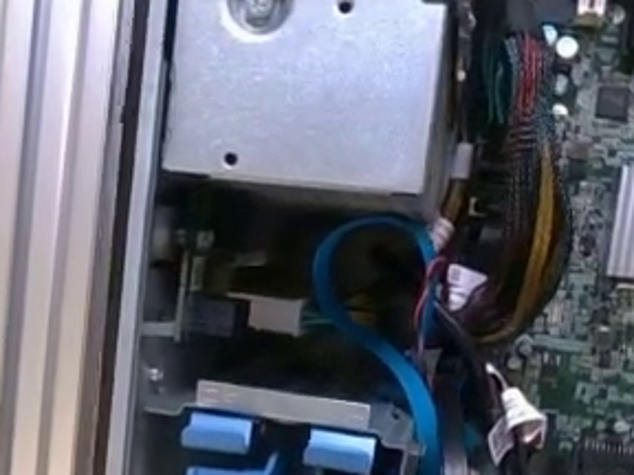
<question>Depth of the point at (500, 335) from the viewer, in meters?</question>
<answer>0.280</answer>
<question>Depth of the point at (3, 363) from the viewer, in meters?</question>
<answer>0.392</answer>
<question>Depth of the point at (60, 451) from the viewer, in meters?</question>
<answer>0.387</answer>
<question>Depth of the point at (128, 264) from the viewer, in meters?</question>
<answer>0.205</answer>
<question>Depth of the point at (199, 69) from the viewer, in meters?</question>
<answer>0.208</answer>
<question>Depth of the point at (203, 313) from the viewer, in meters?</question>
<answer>0.232</answer>
